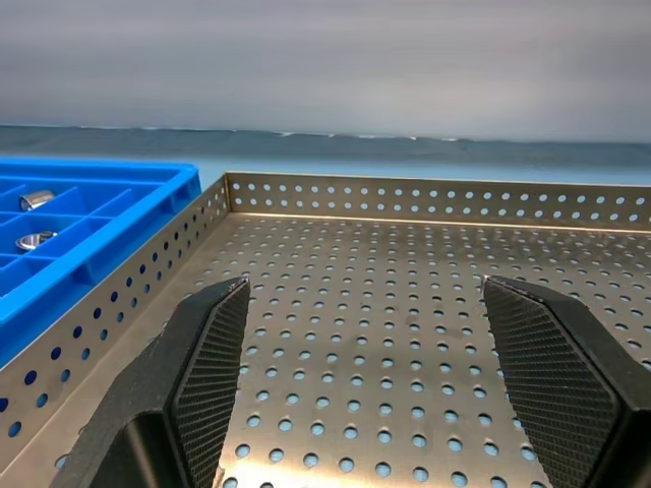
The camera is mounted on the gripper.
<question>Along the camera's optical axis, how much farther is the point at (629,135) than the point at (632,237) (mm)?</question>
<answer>199</answer>
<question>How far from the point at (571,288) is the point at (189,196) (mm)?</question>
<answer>304</answer>
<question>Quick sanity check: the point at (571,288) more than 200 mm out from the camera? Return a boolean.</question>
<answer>true</answer>
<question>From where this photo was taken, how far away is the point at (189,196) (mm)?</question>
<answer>345</answer>
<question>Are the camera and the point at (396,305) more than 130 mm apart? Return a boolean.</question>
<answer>true</answer>
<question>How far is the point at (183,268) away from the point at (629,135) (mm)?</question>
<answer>592</answer>
